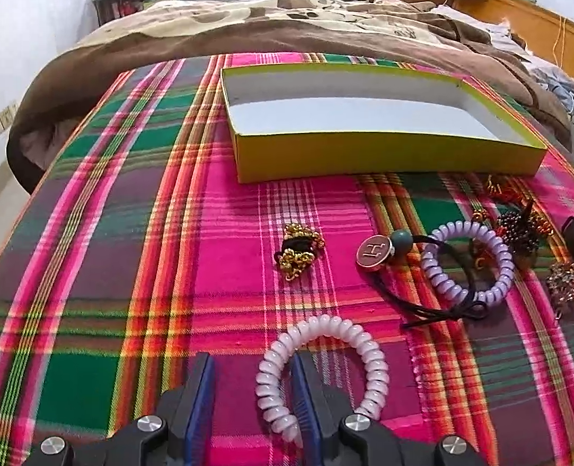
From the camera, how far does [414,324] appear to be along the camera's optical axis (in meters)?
0.13

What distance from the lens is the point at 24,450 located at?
0.257 feet

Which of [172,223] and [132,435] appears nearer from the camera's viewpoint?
[132,435]

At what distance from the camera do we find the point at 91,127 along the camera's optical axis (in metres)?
0.26

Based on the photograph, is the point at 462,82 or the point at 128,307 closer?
the point at 128,307

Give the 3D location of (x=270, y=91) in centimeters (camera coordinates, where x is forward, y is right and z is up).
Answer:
(29.8, -1.3, 13.9)

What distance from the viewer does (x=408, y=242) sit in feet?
0.52

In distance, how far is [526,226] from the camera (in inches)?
6.56

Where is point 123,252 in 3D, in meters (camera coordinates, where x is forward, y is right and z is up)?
(0.160, -0.088, -0.009)

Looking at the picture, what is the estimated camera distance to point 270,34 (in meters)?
0.74

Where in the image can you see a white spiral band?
[334, 330]

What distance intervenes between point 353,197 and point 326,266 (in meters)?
0.06

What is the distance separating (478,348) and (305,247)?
9.9 cm

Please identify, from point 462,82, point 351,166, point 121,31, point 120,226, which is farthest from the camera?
point 121,31

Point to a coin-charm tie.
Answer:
(375,251)

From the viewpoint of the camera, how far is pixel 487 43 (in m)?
1.09

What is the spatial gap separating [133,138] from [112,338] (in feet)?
0.61

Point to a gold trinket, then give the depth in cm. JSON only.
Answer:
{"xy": [294, 251], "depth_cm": 15.3}

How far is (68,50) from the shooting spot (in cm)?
66.9

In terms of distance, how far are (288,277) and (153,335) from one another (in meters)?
0.07

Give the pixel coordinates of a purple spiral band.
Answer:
[465,256]

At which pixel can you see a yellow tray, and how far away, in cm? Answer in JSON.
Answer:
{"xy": [365, 155], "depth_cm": 20.1}
